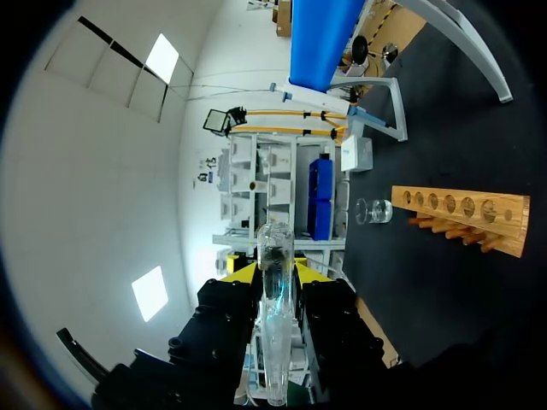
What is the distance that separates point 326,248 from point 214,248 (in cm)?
161.1

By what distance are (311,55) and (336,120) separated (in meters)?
2.221

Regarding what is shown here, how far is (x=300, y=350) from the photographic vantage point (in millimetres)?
2351

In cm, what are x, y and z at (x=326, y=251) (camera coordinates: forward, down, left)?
(188.3, 56.1, -53.7)

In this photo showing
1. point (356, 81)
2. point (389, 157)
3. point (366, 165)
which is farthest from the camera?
point (366, 165)

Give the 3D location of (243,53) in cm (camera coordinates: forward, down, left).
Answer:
(222.9, -246.1, 57.0)

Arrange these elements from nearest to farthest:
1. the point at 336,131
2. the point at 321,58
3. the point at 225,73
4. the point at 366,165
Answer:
the point at 321,58 < the point at 366,165 < the point at 336,131 < the point at 225,73

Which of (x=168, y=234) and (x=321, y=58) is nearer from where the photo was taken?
(x=321, y=58)

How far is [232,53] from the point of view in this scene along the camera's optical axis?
7.334 feet

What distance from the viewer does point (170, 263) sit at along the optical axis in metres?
2.238

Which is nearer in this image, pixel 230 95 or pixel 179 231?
pixel 230 95

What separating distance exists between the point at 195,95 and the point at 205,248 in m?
2.437

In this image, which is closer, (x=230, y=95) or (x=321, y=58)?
(x=321, y=58)

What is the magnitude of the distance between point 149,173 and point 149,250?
3.162 feet

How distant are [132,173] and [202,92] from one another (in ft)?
5.542

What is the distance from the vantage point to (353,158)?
504mm

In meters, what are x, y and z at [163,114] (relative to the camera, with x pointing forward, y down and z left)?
(1.856, -1.157, 1.518)

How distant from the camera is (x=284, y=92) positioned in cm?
27.4

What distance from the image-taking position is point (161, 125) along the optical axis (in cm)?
186.7

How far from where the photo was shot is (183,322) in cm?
232.5

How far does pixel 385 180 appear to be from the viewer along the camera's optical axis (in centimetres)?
41.8

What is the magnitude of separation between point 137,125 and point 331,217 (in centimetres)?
237.7

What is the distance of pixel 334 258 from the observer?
82.22 inches
